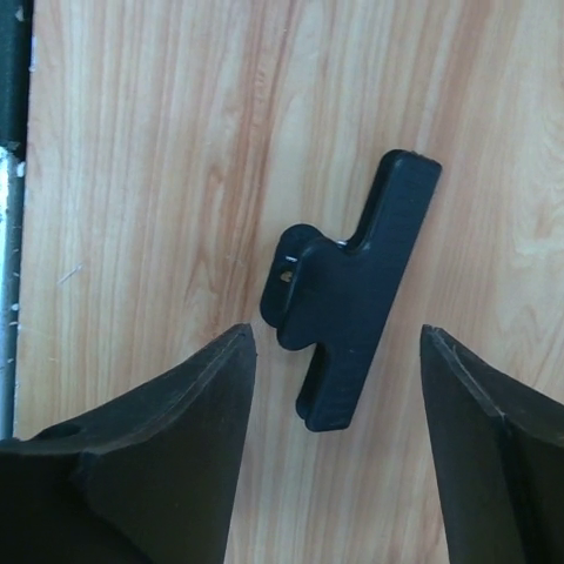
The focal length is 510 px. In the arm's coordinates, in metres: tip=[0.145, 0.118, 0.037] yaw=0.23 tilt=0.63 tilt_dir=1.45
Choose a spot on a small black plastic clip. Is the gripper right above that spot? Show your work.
Small black plastic clip: at (350, 306)
Spot straight below the gripper: (311, 326)
Gap right in the picture ≈ 0.014 m
Gap up in the picture ≈ 0.004 m
Picture right, in the arm's axes = (cos(yaw), sin(yaw)) = (cos(0.23), sin(0.23)) = (0.974, 0.228)
Picture up, in the arm's axes = (-sin(yaw), cos(yaw)) = (-0.228, 0.974)
Move = gap right × picture right + gap up × picture up = 0.014 × (0.974, 0.228) + 0.004 × (-0.228, 0.974) = (0.013, 0.007) m
Goal = tip + move = (0.145, 0.118) + (0.013, 0.007) = (0.158, 0.125) m
Length of the move = √(0.013² + 0.007²) = 0.015 m
Lined up (within 0.02 m)? 0.015 < 0.02, so yes
